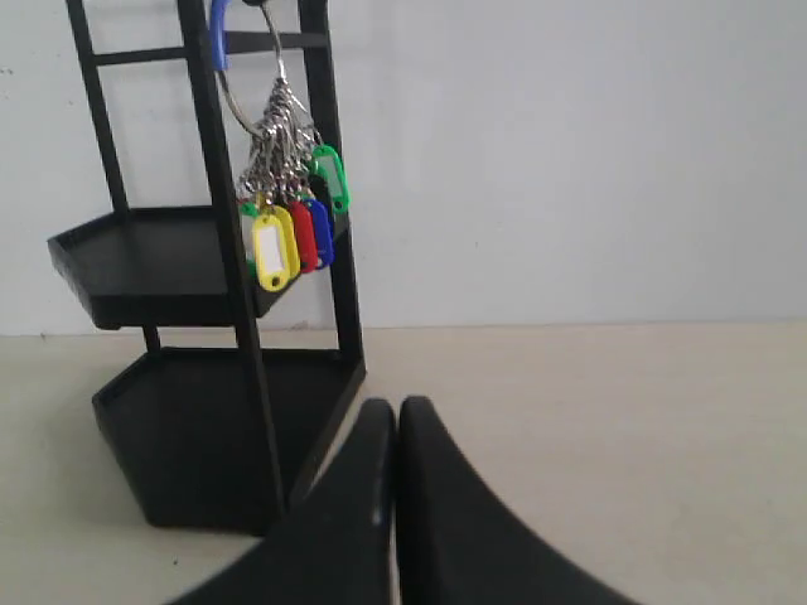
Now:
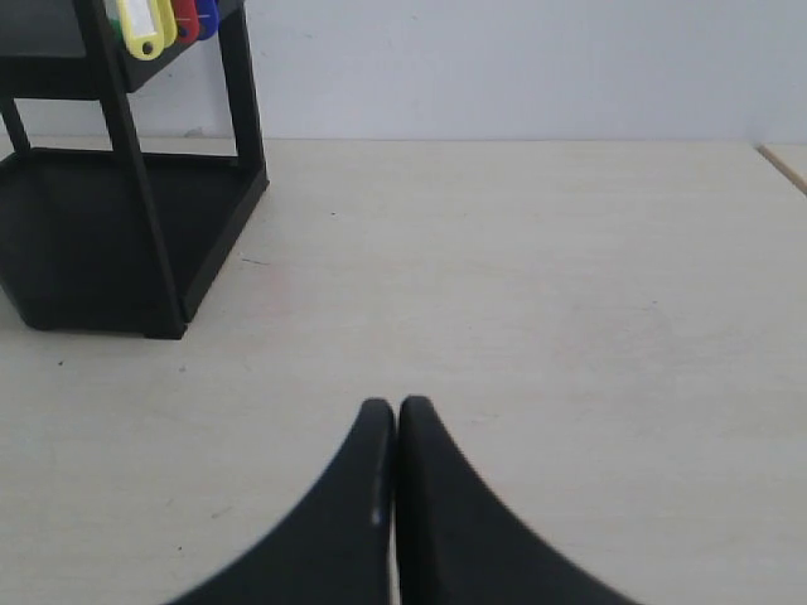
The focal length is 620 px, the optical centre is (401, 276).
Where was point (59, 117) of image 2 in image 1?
hidden
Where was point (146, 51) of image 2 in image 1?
[274, 283]
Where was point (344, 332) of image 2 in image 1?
hidden
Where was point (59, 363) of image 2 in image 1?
[174, 562]
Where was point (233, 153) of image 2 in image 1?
[336, 346]
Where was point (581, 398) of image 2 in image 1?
out of view
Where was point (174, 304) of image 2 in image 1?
[281, 503]
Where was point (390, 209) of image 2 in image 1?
[481, 399]
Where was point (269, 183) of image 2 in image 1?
[366, 373]
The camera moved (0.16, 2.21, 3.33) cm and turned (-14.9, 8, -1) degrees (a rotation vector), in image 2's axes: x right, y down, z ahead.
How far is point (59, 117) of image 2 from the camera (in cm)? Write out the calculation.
Match in image 1: hidden, so can't triangulate
Depth ≈ 68.8 cm
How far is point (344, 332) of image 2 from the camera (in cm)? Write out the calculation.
Match in image 1: hidden, so can't triangulate
Depth ≈ 42.0 cm
